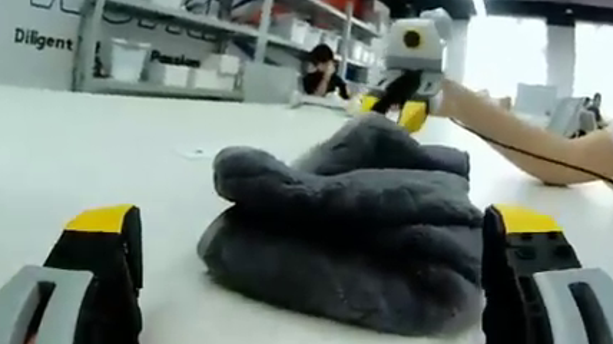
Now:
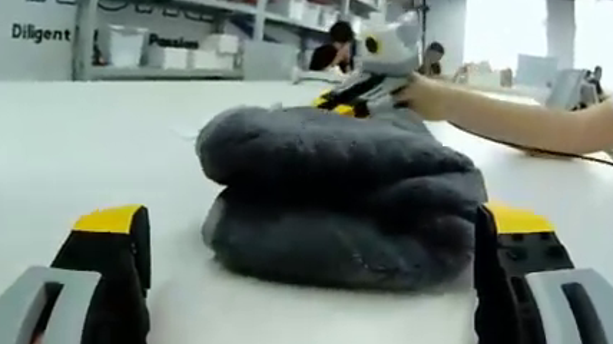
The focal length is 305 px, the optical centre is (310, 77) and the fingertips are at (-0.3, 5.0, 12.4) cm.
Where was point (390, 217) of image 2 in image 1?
[389, 258]
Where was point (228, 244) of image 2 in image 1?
[221, 260]
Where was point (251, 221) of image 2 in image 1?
[251, 241]
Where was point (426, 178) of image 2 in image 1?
[430, 227]
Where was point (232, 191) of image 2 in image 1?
[237, 209]
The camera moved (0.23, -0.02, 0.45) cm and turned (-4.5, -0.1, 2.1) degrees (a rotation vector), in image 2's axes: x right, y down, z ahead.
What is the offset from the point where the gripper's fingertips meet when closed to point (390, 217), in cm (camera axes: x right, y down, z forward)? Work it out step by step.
In image 1: (389, 258)
Lens distortion: too large to triangulate
Depth by eye ≈ 13.9 cm
Right of the camera ≈ 4.0 cm
Down from the camera ≈ 7.1 cm
From the fingertips = (right, down, depth) − fingertips = (4.0, 7.1, 13.9) − (-0.3, 5.0, 12.4) = (4.3, 2.1, 1.5) cm
Between the fingers? no
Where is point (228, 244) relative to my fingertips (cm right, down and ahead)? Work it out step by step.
In image 1: (221, 260)
Lens distortion: too large to triangulate
Depth by eye ≈ 13.1 cm
Right of the camera ≈ -4.1 cm
Down from the camera ≈ 8.3 cm
From the fingertips = (right, down, depth) − fingertips = (-4.1, 8.3, 13.1) − (-0.3, 5.0, 12.4) = (-3.8, 3.3, 0.7) cm
Between the fingers? no
